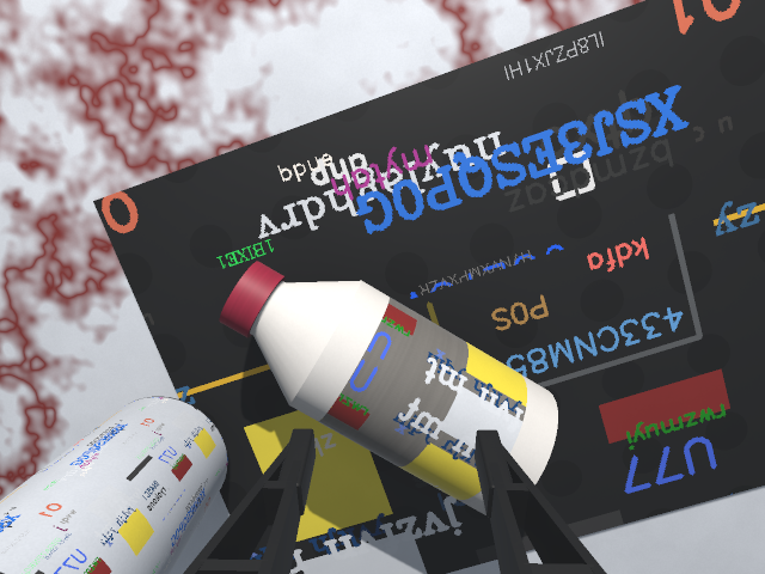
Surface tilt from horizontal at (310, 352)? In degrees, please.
32°
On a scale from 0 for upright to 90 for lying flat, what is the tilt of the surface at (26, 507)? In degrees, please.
0°
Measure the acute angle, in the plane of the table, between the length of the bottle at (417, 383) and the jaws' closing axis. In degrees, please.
31°
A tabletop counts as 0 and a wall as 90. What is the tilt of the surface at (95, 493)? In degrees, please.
90°
